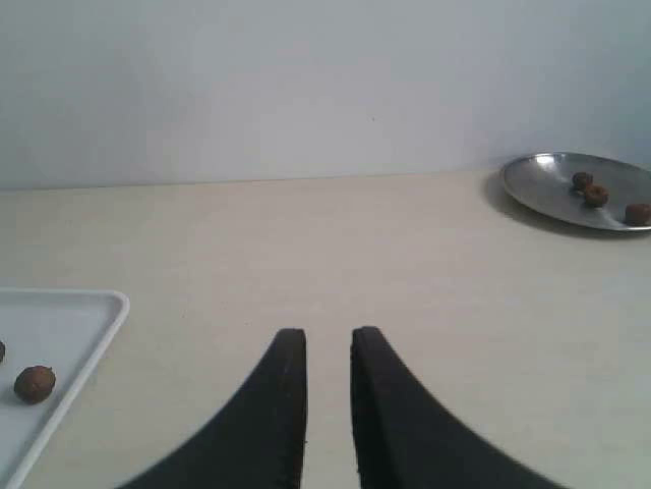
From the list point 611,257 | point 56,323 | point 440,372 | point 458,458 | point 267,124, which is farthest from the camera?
point 267,124

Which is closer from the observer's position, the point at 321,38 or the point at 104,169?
the point at 321,38

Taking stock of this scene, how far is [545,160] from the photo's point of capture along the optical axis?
0.68 m

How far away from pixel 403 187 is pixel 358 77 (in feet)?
0.49

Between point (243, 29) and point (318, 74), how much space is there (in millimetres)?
101

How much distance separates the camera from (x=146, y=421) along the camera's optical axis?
345 mm

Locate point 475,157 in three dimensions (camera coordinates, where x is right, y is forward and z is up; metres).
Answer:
(0.207, 0.687, 0.092)

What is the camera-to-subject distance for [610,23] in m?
0.59

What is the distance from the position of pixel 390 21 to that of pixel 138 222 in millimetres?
372

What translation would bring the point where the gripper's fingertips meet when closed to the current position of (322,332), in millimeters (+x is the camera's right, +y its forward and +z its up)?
(-3, 298, -56)

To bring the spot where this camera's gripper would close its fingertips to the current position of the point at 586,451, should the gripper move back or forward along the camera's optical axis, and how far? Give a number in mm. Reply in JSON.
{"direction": "forward", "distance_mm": 200}

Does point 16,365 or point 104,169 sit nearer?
point 16,365

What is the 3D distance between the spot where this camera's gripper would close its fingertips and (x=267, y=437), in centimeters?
4.8

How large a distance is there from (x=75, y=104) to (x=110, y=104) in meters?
0.04

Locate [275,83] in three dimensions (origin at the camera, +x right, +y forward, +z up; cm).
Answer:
(-6.0, 61.6, 17.3)

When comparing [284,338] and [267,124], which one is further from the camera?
[267,124]

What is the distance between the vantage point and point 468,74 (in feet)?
2.04

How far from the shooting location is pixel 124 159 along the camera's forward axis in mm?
670

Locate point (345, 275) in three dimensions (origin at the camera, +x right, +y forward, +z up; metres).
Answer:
(0.021, 0.487, -0.050)

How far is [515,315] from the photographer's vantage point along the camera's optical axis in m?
0.43

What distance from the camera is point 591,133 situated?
67.6 centimetres

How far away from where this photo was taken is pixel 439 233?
554 mm

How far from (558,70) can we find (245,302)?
477mm

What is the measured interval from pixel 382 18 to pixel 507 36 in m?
0.15

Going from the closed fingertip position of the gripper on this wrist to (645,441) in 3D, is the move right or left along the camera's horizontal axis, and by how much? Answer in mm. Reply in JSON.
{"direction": "right", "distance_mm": 205}

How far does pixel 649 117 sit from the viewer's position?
66.6 cm

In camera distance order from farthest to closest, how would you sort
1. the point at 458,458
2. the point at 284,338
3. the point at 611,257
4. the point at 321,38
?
1. the point at 321,38
2. the point at 611,257
3. the point at 284,338
4. the point at 458,458
